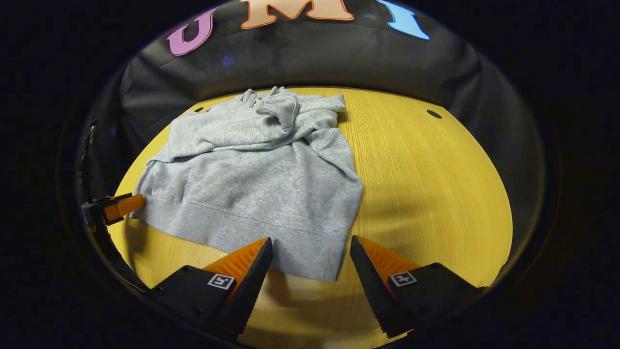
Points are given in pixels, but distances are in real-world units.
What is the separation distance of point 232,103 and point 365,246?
506 mm

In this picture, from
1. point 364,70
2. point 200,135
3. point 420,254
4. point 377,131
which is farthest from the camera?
point 364,70

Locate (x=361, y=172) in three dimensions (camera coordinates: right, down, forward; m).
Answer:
(0.073, -0.009, 0.218)

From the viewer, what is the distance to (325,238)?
0.489 feet

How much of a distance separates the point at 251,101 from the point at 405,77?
550 millimetres

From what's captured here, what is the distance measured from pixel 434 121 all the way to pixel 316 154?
0.414 m

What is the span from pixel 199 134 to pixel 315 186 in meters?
0.262

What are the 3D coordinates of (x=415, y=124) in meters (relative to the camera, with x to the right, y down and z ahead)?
(0.269, -0.159, 0.313)

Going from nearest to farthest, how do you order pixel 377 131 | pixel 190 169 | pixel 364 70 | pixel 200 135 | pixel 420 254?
pixel 420 254, pixel 190 169, pixel 200 135, pixel 377 131, pixel 364 70

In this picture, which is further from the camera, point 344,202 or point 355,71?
point 355,71

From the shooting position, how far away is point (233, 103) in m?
0.377

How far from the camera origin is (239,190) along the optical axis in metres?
0.183

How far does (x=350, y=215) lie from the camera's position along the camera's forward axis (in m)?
0.167

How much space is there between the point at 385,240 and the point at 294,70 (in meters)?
0.604

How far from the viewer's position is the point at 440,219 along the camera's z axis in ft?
0.513

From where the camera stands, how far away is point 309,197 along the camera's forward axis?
17.2cm

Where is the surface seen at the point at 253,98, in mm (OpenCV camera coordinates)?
(-179, -280, 399)

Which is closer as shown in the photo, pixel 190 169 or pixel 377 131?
pixel 190 169

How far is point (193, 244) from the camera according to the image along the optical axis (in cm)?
14.8

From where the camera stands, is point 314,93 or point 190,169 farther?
point 314,93

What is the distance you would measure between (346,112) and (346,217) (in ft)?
0.995

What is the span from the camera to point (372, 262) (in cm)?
9.4

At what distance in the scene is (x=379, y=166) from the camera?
0.225 meters
